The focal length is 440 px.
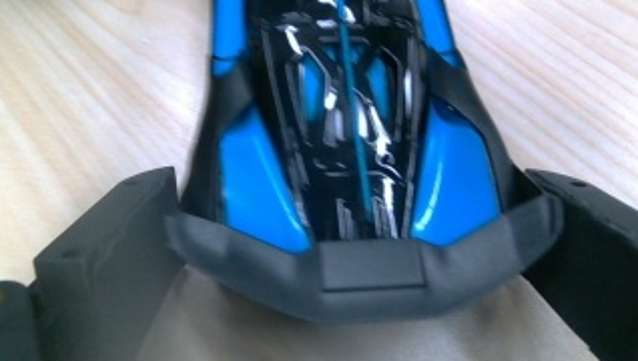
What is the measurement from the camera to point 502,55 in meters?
0.140

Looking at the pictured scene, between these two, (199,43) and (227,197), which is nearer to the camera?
(227,197)

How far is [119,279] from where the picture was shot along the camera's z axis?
6.6 centimetres

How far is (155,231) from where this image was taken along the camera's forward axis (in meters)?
0.077

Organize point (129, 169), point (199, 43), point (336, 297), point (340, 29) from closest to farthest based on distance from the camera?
point (336, 297) < point (340, 29) < point (129, 169) < point (199, 43)

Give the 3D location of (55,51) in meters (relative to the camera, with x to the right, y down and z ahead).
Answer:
(-0.083, -0.041, 0.133)

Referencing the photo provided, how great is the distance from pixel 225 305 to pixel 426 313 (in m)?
0.054

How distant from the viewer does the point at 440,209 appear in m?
0.073

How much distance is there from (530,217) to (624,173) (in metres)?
0.070

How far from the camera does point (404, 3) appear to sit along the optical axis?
0.089 metres

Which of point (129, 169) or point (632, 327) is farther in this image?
point (129, 169)

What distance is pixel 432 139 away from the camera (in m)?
0.079

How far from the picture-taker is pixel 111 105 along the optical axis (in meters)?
0.124

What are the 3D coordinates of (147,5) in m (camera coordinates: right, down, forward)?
(-0.058, -0.060, 0.144)

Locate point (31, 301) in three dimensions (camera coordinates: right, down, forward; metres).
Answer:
(-0.040, 0.017, 0.060)

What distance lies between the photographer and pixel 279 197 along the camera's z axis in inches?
2.86

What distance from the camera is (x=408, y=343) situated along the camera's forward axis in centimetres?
9.8

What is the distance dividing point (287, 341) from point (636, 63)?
0.454 feet

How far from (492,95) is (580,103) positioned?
0.087 feet

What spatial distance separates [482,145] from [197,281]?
6.9cm

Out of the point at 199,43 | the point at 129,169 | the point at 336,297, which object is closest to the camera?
the point at 336,297

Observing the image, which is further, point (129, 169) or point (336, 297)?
point (129, 169)

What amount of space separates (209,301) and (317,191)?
0.147 ft
